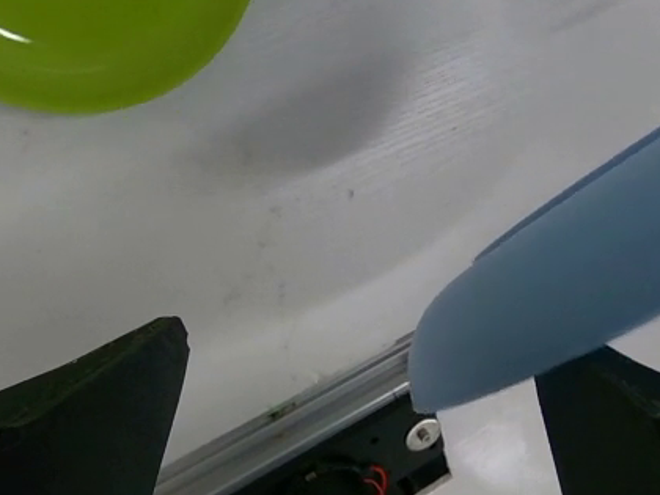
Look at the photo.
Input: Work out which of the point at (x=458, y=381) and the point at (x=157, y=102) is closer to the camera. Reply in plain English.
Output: The point at (x=458, y=381).
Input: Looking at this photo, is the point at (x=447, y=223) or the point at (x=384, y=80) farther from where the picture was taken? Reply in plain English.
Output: Farther: the point at (x=447, y=223)
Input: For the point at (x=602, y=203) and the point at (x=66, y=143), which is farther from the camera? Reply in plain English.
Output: The point at (x=66, y=143) is the more distant one.
